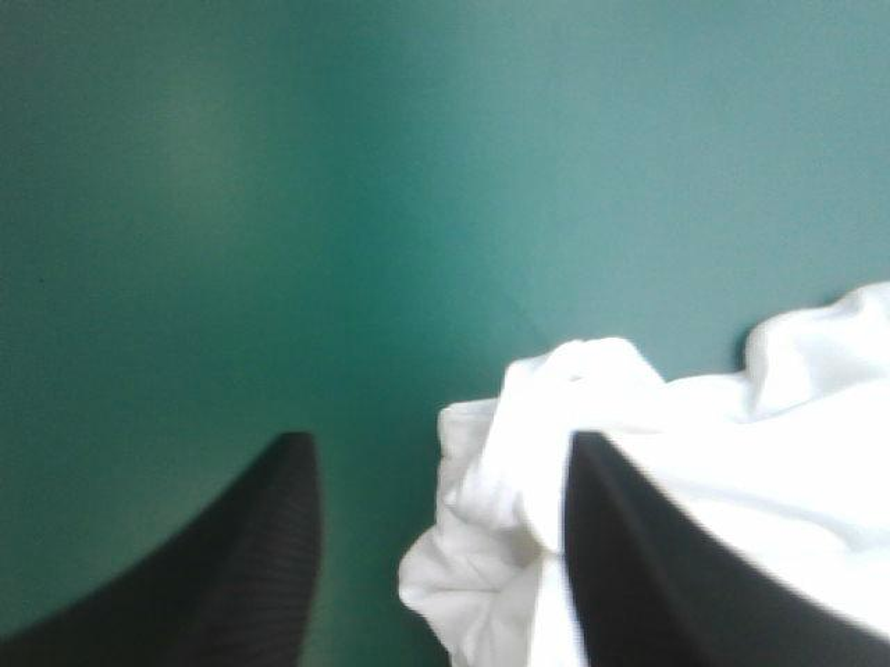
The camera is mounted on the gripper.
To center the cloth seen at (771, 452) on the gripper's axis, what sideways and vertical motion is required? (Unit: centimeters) 9.9 cm to the right / 4.5 cm down.
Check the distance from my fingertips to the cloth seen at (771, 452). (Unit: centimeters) Approximately 13.4 cm.
